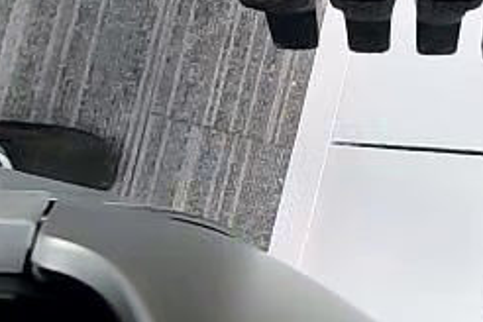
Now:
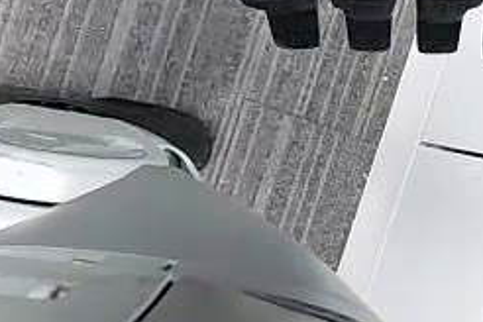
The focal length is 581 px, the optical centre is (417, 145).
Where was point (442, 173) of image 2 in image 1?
[361, 169]
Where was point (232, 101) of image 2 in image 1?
[136, 115]
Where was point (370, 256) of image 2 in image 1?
[291, 257]
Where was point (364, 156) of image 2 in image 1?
[279, 161]
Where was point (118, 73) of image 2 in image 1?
[10, 95]
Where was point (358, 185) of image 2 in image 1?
[275, 191]
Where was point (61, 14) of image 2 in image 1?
out of view
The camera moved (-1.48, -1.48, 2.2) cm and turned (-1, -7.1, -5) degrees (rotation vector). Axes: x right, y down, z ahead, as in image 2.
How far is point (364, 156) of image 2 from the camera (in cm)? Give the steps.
Same point in image 1: (279, 161)
Lens distortion: small
Corrected for the turn = (279, 161) rotated by (1, 7.1, 5) degrees = (353, 142)
Disparity in y = 142 - 156 = -14 px
Pixels from centre = 142 - 145 = -3 px
Depth = (focal length × move down - pixels from centre × move ahead) / disparity = (581 × (-1.48) - (-3) × 2.2) / (-14) = (-859.88 - (-6.6)) / (-14) = -853.28 / (-14) = 60.9 cm
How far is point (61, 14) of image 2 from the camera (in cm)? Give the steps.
Same point in image 1: out of view, so can't triangulate
Depth ≈ 49.1 cm
